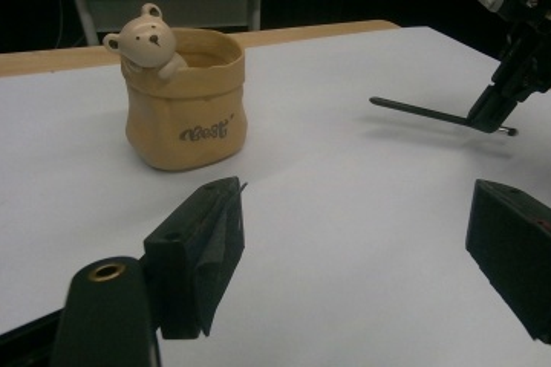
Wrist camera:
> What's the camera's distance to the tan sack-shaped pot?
It's 0.213 metres away.
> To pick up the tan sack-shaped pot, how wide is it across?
Somewhere near 0.074 metres.
